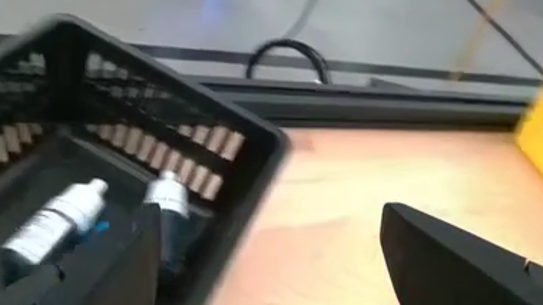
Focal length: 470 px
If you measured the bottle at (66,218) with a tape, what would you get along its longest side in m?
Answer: Roughly 0.052 meters.
